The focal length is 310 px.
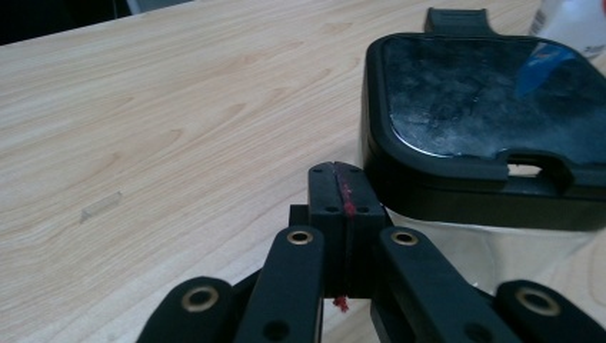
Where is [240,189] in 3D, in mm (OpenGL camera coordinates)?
(-37, -10, -182)

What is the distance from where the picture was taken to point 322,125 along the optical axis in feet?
0.721

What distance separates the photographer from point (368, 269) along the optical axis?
8.0 centimetres

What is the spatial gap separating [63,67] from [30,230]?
0.610 ft

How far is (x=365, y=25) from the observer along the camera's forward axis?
1.079 ft

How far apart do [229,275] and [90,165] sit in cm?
12.5

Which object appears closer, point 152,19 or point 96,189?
point 96,189

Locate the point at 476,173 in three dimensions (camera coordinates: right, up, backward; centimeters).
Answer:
(4.9, 0.0, -8.8)

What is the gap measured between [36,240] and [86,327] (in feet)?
0.208

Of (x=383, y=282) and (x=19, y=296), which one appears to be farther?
(x=19, y=296)

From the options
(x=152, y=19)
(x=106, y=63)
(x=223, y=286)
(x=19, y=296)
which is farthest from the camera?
(x=152, y=19)

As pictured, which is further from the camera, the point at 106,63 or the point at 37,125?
the point at 106,63

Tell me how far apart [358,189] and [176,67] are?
9.78 inches

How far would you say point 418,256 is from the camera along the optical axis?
0.066 m

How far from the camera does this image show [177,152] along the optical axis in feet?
0.670

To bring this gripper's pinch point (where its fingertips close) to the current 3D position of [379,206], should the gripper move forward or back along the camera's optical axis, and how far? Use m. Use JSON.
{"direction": "back", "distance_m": 0.032}

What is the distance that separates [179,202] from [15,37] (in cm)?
156.7

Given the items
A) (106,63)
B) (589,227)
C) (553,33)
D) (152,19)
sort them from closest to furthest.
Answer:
(589,227), (553,33), (106,63), (152,19)

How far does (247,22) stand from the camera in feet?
1.115

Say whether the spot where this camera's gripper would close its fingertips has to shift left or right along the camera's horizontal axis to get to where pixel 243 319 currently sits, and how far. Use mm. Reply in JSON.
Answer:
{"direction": "left", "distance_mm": 19}

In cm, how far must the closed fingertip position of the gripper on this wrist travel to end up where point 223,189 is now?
8.9

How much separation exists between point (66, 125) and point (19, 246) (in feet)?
0.335

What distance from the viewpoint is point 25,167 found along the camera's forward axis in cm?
19.7

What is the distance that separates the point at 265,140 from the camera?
8.25 inches

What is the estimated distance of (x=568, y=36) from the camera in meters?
0.220

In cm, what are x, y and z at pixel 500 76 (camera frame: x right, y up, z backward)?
(5.9, 2.9, -9.3)

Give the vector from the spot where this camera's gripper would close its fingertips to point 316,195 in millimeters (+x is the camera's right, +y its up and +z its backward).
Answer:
(-6, 1, 26)
